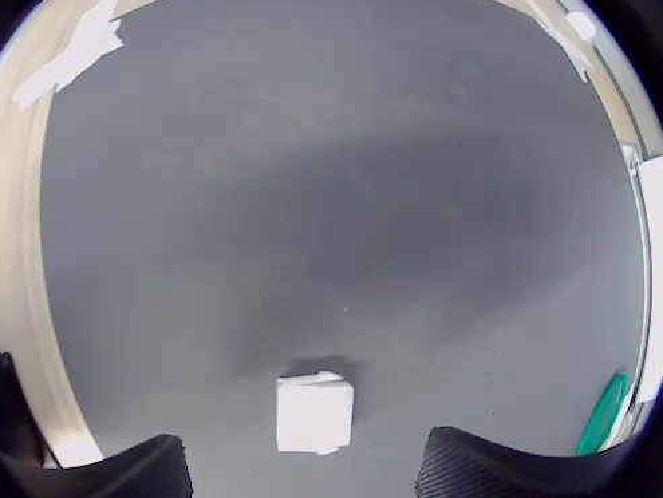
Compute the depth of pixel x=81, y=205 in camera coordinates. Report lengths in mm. 112mm.
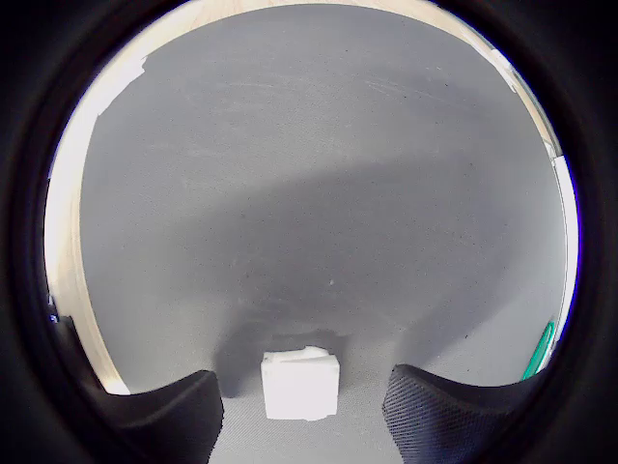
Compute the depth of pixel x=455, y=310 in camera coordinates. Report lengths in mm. 92mm.
